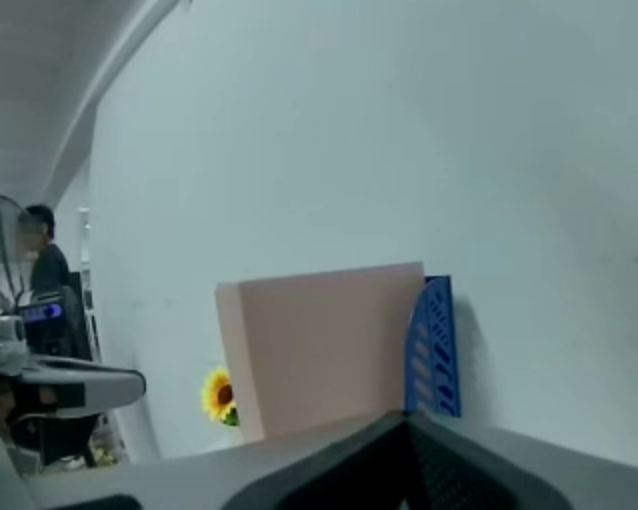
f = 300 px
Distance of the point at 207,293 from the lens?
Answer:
70cm
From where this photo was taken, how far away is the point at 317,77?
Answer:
50cm
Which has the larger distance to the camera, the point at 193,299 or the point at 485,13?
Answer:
The point at 193,299
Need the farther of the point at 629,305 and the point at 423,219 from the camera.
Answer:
The point at 423,219
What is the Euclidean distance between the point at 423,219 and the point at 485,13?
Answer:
32cm
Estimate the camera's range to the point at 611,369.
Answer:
23cm
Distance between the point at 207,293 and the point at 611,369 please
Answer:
76cm
